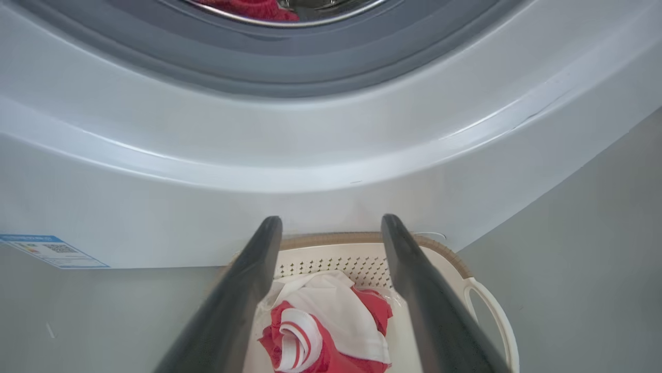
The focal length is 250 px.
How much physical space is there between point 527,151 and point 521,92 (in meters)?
0.060

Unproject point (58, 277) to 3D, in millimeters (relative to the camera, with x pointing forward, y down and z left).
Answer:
(358, 112, 412)

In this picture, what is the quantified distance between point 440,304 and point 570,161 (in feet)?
0.890

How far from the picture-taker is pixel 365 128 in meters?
0.204

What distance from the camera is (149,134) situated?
18.7 centimetres

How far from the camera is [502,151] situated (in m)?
0.213

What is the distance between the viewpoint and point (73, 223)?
0.826 feet

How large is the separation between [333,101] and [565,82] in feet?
0.523

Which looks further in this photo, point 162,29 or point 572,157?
point 572,157

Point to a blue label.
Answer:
(49, 252)

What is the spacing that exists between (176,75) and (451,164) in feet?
0.719

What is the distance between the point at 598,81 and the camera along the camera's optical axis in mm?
158

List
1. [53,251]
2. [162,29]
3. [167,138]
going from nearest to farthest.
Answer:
[162,29] < [167,138] < [53,251]

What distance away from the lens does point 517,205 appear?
304mm

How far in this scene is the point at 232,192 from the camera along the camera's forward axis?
0.229 metres

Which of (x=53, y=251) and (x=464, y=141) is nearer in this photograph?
(x=464, y=141)

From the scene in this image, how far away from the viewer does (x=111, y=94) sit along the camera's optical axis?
0.159 m

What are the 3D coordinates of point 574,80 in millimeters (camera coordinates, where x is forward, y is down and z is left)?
(162, -83, -164)
